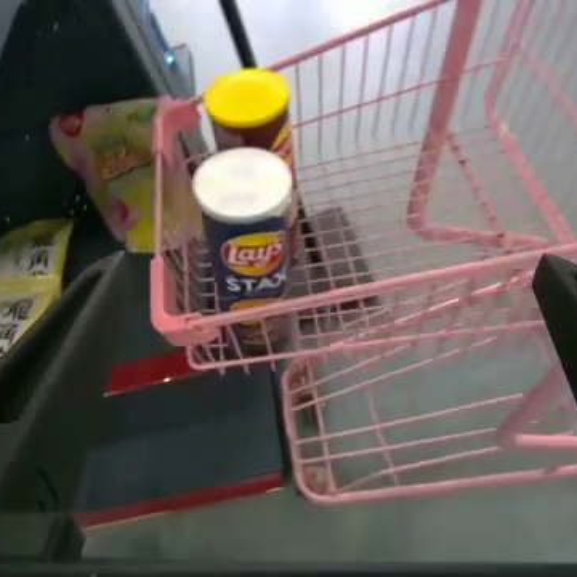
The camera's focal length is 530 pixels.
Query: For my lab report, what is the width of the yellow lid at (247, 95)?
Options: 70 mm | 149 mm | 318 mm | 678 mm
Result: 70 mm
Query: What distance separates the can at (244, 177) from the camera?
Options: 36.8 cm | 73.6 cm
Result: 36.8 cm
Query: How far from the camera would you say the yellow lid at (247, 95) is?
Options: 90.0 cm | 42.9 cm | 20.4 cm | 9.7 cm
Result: 42.9 cm
